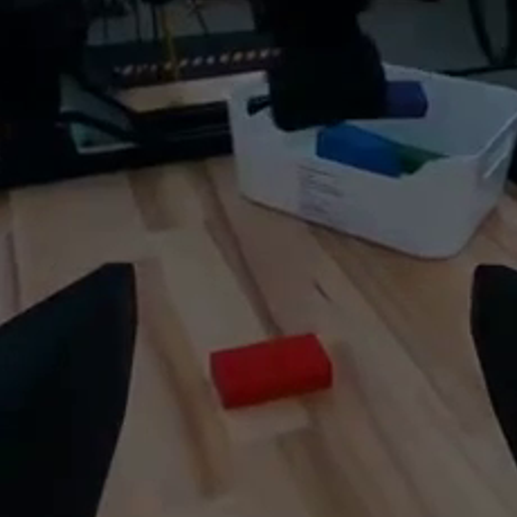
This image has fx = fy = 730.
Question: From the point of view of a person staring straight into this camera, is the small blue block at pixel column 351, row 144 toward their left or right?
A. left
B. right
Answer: A

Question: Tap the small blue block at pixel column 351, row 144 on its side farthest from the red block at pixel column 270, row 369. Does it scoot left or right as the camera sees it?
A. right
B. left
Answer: B

